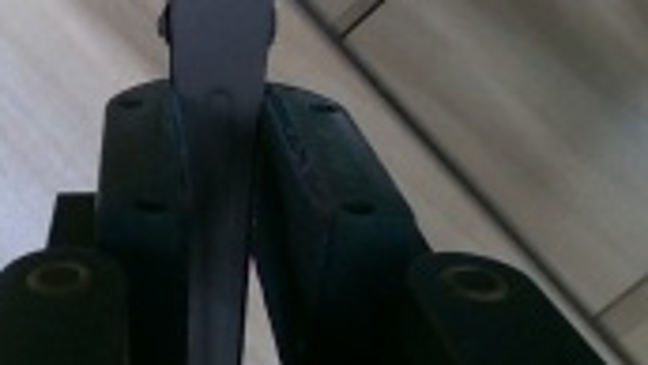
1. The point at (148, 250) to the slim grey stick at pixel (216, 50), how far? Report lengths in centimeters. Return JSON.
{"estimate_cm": 2.5}
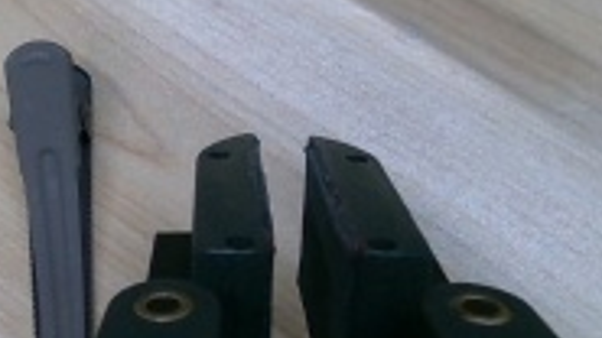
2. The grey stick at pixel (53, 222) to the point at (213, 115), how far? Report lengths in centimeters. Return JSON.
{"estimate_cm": 3.5}
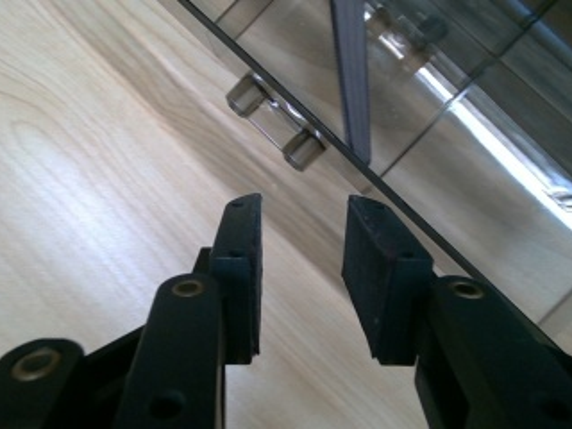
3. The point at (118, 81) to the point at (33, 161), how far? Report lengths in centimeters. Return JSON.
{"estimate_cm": 5.3}
